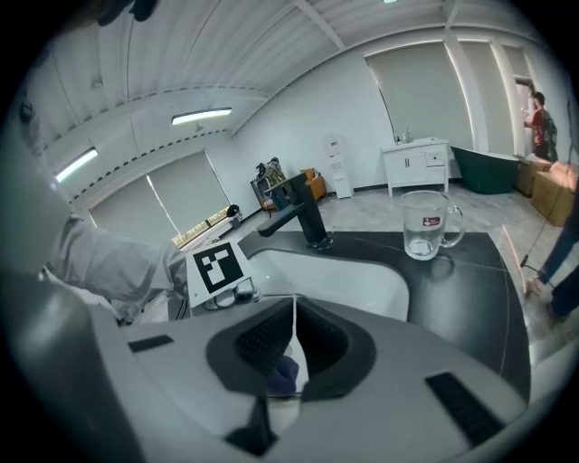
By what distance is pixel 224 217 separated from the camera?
383.8 cm

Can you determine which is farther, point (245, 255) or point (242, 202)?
point (242, 202)

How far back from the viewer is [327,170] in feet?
9.284

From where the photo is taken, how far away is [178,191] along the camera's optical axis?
2846mm

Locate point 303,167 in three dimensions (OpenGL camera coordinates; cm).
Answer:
(20.9, 150.1, -309.4)

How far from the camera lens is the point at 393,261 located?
0.205 metres

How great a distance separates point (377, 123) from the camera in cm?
179.4

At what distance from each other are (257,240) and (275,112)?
3488mm

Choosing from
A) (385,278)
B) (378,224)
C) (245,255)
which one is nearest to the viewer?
(385,278)

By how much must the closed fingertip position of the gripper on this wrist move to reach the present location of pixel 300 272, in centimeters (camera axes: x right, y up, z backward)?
(2.4, -6.6, -26.6)

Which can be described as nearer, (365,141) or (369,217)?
(369,217)

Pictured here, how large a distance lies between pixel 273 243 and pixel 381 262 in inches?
12.55

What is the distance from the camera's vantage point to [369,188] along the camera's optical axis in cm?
254.2

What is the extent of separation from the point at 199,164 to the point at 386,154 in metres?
4.354

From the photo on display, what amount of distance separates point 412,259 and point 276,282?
389 mm

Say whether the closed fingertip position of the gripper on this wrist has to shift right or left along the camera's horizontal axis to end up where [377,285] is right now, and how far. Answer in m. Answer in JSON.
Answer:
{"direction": "right", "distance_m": 0.166}

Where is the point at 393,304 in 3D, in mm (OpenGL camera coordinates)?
(170, -127, -187)

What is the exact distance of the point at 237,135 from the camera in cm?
349.0

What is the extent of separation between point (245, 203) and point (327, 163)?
2.782 meters

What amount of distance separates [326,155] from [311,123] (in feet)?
2.471

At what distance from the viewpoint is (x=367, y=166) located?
2329 millimetres

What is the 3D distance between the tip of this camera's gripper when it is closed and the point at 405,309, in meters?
0.184

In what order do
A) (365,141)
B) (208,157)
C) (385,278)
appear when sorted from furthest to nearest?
(208,157) → (365,141) → (385,278)

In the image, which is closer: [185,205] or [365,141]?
[365,141]

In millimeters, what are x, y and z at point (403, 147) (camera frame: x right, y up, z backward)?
(1562, 1184, -1466)

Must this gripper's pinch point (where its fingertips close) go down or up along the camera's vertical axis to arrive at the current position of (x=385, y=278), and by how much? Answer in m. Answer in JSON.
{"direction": "down", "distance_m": 0.035}

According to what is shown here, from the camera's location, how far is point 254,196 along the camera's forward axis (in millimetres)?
4428
